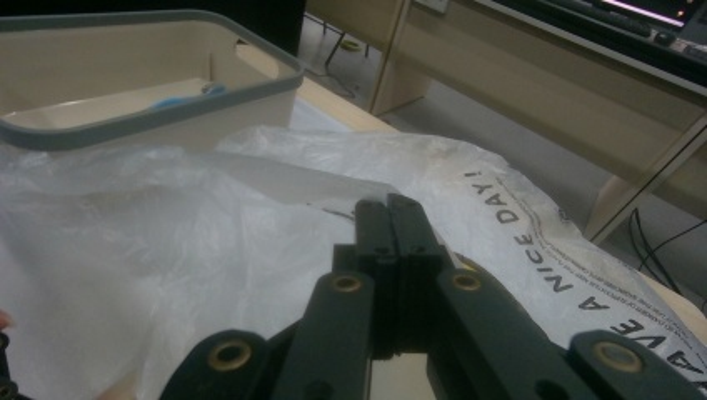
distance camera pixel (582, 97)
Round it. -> 1.3 m
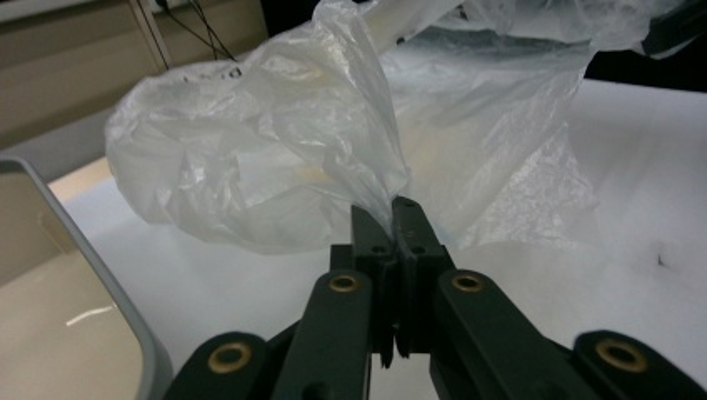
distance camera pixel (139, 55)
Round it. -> 1.4 m
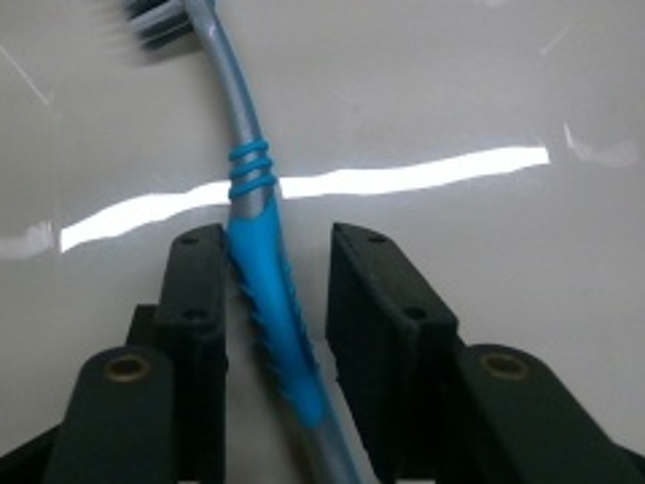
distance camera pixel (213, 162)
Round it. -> 0.1 m
